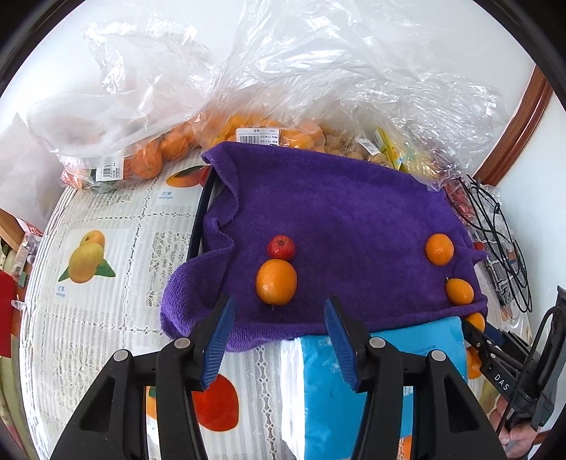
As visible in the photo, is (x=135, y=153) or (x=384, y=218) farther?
(x=384, y=218)

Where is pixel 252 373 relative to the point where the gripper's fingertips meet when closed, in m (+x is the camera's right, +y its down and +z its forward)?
(-0.021, 0.064, 0.018)

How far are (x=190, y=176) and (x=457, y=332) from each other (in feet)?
1.075

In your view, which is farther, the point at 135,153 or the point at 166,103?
the point at 135,153

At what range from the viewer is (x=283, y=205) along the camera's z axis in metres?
0.236

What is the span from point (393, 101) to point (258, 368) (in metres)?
0.296

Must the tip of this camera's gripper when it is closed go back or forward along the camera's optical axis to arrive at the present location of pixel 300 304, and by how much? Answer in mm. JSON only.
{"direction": "forward", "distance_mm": 49}

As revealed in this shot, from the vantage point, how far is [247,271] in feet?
0.615

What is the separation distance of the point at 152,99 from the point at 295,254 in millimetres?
190

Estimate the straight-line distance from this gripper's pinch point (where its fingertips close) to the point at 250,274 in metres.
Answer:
0.063

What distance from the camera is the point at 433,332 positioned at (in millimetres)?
123

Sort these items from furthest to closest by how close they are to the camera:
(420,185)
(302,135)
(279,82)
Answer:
(420,185), (302,135), (279,82)

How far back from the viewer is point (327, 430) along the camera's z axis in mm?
85

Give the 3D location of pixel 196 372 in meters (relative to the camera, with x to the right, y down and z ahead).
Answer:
(-0.030, 0.045, 0.064)

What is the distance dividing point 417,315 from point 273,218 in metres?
0.168

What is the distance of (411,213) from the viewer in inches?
10.76

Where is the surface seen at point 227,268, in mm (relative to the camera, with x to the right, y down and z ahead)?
(-45, 20, 185)

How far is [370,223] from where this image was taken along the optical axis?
0.244 m

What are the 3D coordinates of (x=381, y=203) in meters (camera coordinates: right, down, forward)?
(0.138, -0.057, 0.269)

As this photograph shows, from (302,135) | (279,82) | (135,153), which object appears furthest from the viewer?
(302,135)

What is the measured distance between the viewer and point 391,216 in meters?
0.259

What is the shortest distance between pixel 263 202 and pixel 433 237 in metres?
0.213

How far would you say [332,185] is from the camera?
268mm

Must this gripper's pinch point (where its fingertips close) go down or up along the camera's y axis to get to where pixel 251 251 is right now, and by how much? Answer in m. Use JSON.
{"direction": "up", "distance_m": 0.030}

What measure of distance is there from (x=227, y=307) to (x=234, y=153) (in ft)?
0.629

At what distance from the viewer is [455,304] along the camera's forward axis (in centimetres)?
19.2

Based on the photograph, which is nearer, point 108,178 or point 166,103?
point 166,103
